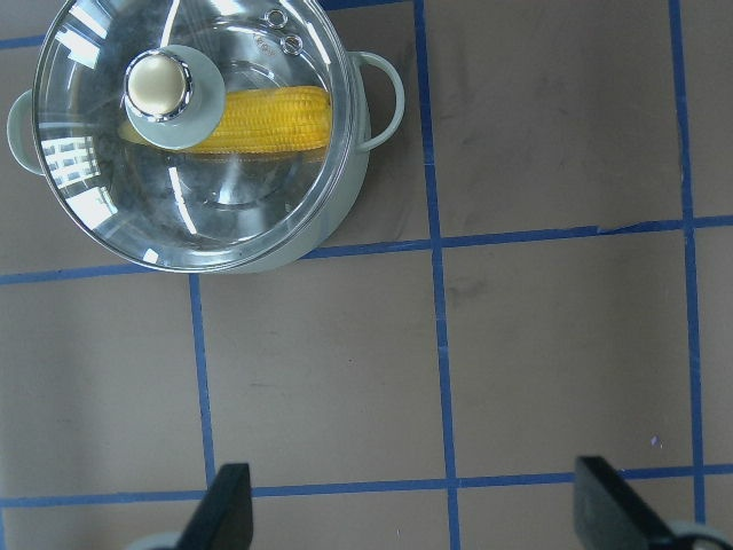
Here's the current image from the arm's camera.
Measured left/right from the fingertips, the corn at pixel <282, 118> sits 82 millimeters left.
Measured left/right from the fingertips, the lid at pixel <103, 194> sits 223 millimeters left.
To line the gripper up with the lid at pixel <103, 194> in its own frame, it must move 98 millimeters up.
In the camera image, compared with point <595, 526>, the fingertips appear higher.
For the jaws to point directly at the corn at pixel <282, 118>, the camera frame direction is up.
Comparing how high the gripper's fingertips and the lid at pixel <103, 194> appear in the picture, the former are lower.
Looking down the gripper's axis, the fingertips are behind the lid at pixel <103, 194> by 269 millimeters.
